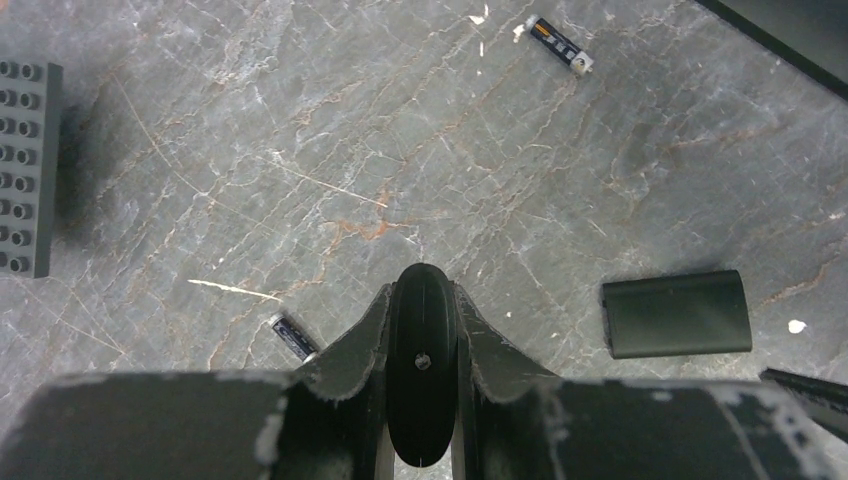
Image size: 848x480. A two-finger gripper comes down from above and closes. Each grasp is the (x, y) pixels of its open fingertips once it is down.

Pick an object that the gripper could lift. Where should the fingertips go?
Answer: [[276, 347], [307, 313]]

